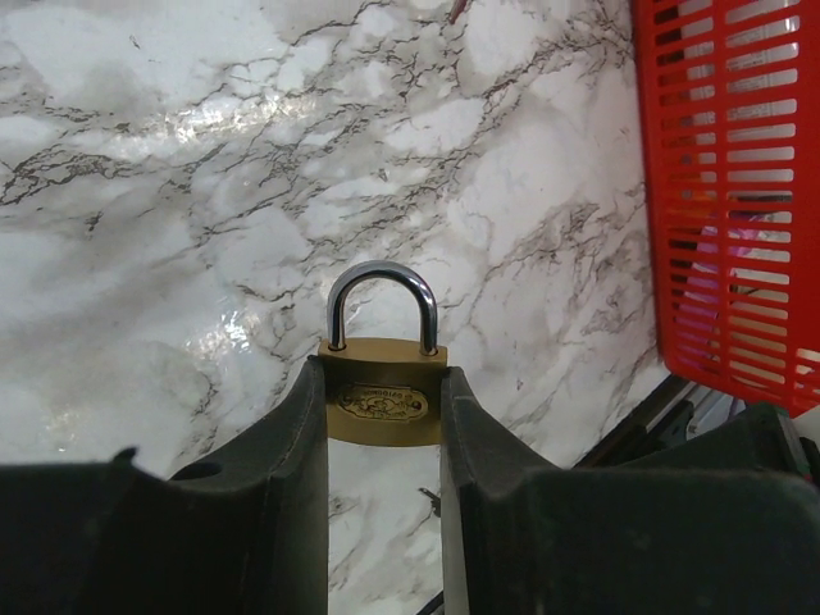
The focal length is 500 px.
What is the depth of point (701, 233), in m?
0.404
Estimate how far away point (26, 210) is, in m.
0.169
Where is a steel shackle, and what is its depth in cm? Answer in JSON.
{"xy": [388, 269], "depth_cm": 14.0}
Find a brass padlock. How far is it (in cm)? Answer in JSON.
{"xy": [382, 383], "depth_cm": 14.5}
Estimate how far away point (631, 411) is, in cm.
48.2
